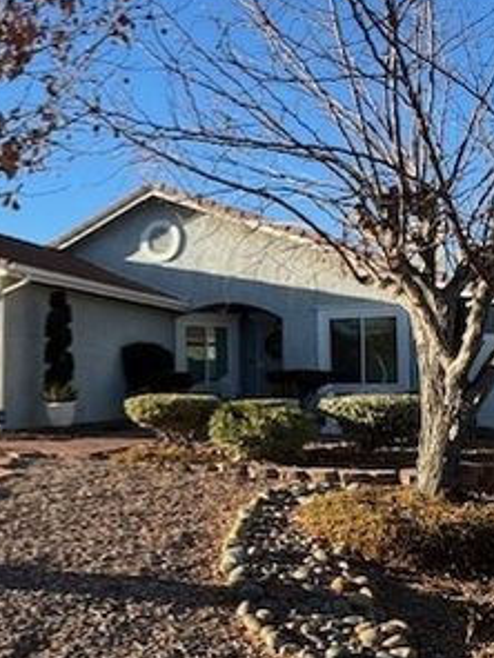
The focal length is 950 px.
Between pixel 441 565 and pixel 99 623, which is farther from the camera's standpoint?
pixel 441 565

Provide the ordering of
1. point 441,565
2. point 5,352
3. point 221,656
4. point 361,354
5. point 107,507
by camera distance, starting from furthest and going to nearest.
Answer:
point 361,354 > point 5,352 > point 107,507 > point 441,565 > point 221,656

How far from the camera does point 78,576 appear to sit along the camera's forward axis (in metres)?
5.56

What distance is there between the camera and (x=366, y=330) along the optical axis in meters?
19.2

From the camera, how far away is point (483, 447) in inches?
469

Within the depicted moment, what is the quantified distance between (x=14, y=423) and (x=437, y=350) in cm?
980

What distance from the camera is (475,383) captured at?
7.15m

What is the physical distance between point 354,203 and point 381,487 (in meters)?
2.45

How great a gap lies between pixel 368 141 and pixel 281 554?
2.99 meters

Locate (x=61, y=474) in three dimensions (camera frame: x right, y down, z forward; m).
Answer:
(-1.82, 1.43, 9.15)

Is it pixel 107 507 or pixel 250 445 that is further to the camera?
pixel 250 445

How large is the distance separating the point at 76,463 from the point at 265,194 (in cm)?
433

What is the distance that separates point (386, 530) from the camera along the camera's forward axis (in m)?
6.10

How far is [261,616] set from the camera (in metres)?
4.87

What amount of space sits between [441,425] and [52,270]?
11.0 m

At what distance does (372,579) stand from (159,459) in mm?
5044

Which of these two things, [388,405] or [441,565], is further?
[388,405]

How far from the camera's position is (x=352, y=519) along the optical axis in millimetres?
6391

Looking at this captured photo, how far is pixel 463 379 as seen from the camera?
7049mm

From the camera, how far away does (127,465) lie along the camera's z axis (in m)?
9.90

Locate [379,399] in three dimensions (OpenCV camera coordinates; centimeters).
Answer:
(159, 85, 1184)

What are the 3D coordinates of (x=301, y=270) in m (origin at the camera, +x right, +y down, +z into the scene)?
(1.08, -1.20, 19.56)

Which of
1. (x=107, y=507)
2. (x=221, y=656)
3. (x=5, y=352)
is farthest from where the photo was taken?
(x=5, y=352)
